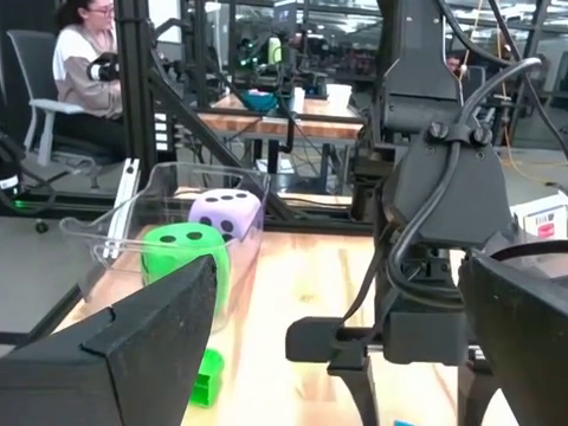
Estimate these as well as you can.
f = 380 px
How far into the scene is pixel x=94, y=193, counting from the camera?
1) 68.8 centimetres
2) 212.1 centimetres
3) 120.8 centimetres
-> 1
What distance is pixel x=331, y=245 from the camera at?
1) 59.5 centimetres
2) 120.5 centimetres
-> 1
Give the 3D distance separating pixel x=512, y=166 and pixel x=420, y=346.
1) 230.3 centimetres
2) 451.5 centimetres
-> 2
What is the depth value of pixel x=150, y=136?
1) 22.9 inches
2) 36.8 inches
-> 1
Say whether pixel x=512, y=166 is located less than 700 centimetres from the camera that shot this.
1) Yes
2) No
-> 1
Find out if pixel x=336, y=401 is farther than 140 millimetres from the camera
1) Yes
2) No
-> 1
